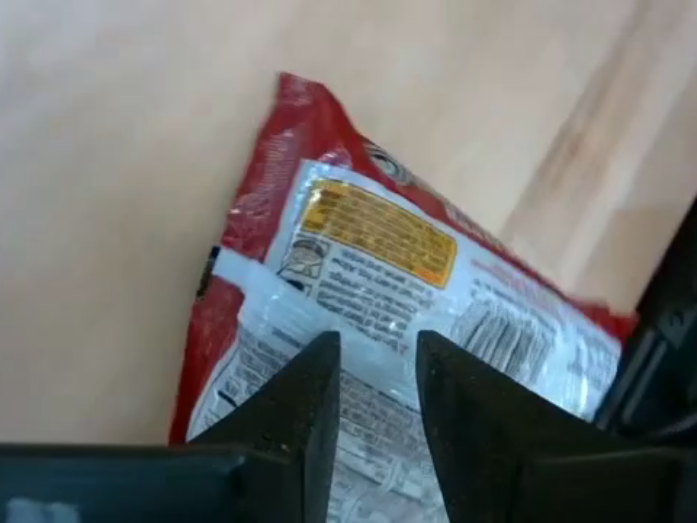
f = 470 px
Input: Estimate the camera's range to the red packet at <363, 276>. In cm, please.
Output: about 11.3 centimeters
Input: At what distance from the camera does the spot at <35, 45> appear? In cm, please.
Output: about 9.9 centimeters
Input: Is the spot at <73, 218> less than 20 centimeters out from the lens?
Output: yes
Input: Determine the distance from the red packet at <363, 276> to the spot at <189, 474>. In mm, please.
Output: about 80 millimeters
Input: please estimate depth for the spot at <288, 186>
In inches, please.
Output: about 4.5 inches
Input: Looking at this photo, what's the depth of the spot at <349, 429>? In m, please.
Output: about 0.115 meters
